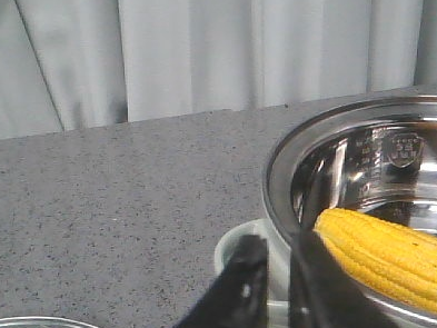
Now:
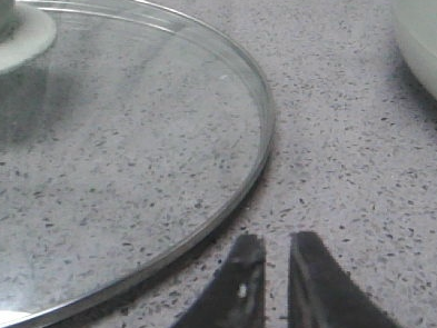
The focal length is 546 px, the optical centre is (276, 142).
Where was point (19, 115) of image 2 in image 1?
out of view
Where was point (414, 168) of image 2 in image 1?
out of view
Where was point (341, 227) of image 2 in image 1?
out of view
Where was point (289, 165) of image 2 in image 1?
out of view
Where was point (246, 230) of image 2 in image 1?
out of view
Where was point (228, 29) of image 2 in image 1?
[139, 319]
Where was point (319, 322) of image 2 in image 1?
on the gripper
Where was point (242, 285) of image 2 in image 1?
on the gripper
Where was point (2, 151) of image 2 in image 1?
out of view
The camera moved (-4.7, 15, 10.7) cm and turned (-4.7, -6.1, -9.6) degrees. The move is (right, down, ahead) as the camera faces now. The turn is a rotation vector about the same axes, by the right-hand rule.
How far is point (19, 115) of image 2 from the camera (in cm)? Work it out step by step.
Match in image 1: out of view, so can't triangulate
Depth by eye ≈ 23.1 cm
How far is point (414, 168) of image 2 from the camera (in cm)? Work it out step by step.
Match in image 1: out of view, so can't triangulate
Depth by eye ≈ 22.4 cm
